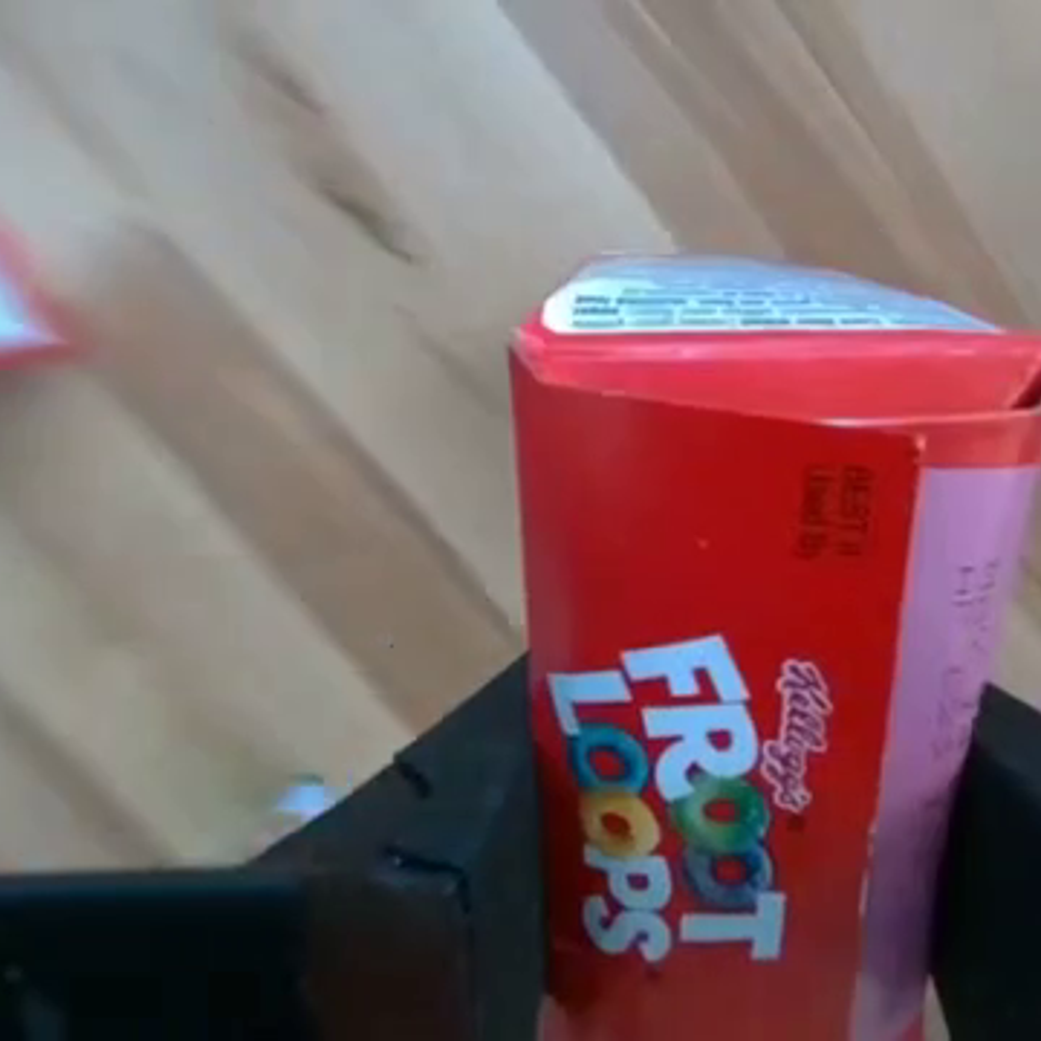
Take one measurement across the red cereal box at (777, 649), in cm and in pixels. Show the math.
True size: about 3.5 cm
Endpoints: (533, 649), (990, 649)
Apparent size = 990 - 533 = 457 px
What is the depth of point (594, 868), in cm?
7.8
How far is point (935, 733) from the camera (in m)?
0.07
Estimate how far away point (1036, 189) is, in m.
0.19
